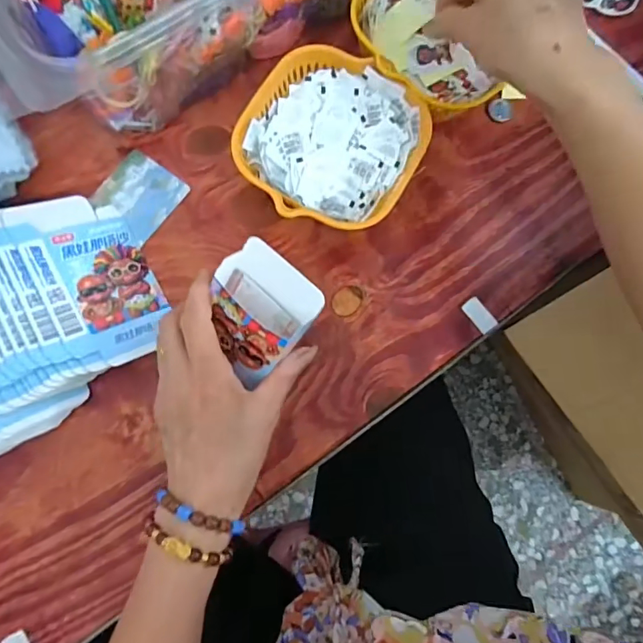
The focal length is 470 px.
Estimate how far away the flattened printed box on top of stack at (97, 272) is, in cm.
37.7
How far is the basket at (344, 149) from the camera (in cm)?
39.5
